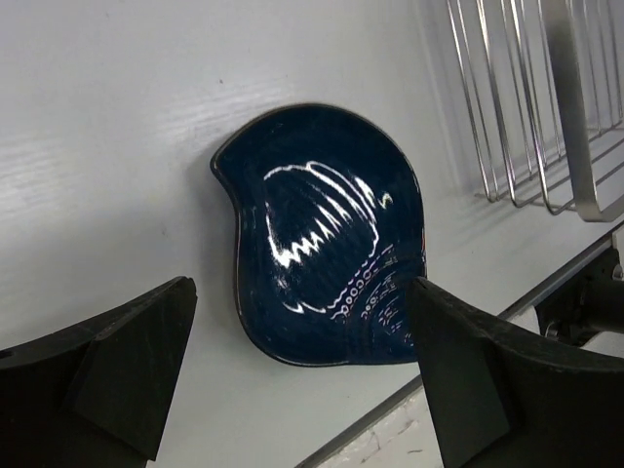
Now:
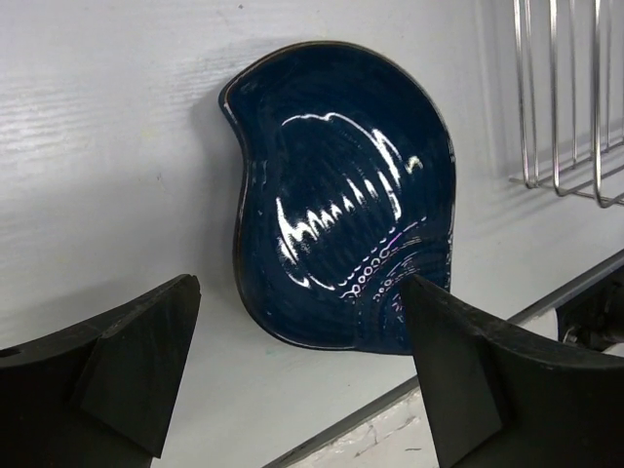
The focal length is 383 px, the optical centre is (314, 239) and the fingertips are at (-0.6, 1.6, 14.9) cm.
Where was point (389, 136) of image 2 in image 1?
[361, 175]
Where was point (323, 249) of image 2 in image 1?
[311, 277]
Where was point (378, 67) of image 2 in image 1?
[345, 120]
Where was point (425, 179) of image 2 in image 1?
[396, 207]
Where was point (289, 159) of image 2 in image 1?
[273, 204]
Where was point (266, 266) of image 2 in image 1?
[262, 298]
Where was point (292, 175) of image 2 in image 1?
[278, 216]
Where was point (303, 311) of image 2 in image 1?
[299, 334]
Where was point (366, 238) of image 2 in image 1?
[348, 264]
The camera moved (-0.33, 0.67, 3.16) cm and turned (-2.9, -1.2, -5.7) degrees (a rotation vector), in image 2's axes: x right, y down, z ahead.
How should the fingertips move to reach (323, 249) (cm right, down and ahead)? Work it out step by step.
Same point in image 1: (311, 277)
Lens distortion: small
With the camera's turn undone = (311, 277) rotated by (2.9, 1.2, 5.7) degrees = (316, 257)
Parallax in y = 257 - 249 = 8 px, too small to triangulate
Depth by eye ≈ 21.5 cm
Right of the camera = (x - centre x) · depth / focal length = (323 - 314) · 21.5 / 383 = 0.5 cm
Down from the camera = (y - centre y) · depth / focal length = (249 - 239) · 21.5 / 383 = 0.6 cm
Offset = (right, down, depth) - fingertips = (0.5, 0.6, 21.5) - (-0.6, 1.6, 14.9) = (1.1, -1.0, 6.6) cm
Between the fingers? no
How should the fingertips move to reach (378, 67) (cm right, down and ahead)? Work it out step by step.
Same point in image 1: (345, 120)
Lens distortion: small
With the camera's turn undone = (345, 120) rotated by (2.9, 1.2, 5.7) degrees = (367, 102)
Parallax in y = 102 - 67 = 35 px
Pixels from centre = 102 - 239 = -137 px
Depth = (focal length · move down - pixels from centre · move ahead) / parallax = (383 · 0.67 - (-137) · 3.16) / 35 = (256.61 - (-432.92)) / 35 = 689.53 / 35 = 19.7 cm
Right of the camera = (x - centre x) · depth / focal length = (378 - 314) · 19.7 / 383 = 3.3 cm
Down from the camera = (y - centre y) · depth / focal length = (67 - 239) · 19.7 / 383 = -8.8 cm
Offset = (right, down, depth) - fingertips = (3.3, -8.8, 19.7) - (-0.6, 1.6, 14.9) = (3.9, -10.4, 4.8) cm
Between the fingers? no
